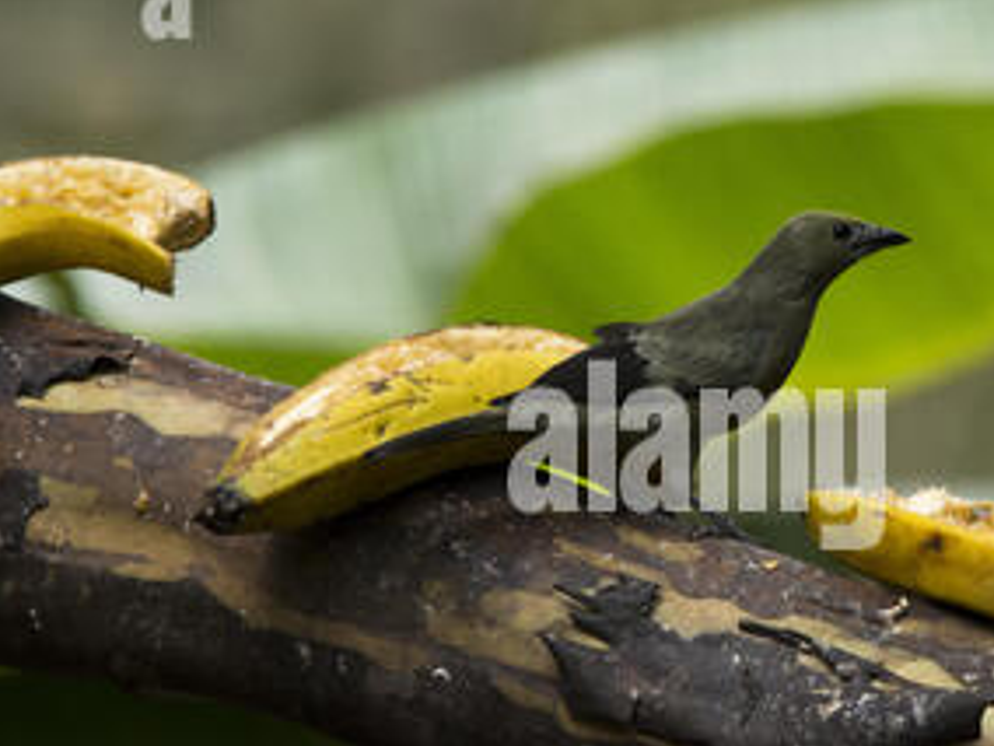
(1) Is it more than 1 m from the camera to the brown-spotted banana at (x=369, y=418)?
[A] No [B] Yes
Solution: A
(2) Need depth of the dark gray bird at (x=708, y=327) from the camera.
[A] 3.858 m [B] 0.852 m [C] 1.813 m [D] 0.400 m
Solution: B
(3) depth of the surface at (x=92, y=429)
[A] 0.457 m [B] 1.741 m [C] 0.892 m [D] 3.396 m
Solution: C
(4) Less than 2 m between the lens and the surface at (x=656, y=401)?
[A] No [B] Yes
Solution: B
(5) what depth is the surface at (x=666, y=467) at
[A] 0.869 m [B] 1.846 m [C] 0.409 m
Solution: A
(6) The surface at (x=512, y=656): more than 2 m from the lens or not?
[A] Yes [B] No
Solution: B
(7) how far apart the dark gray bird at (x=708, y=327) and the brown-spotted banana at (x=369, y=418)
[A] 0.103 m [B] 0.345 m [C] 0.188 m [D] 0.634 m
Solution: A
